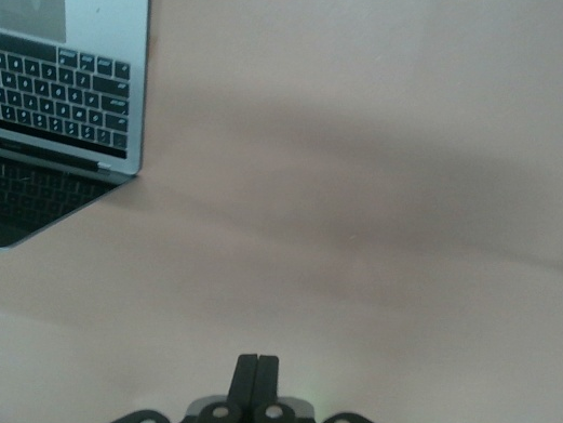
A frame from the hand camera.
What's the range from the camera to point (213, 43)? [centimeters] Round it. Approximately 42 centimeters.
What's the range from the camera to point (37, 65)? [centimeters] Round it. About 45 centimeters from the camera.
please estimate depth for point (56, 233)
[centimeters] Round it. The camera is 54 centimeters from point (56, 233).
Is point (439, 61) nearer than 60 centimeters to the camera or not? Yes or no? Yes.
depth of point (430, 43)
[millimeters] It's about 391 millimeters away.
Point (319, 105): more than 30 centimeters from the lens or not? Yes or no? Yes.
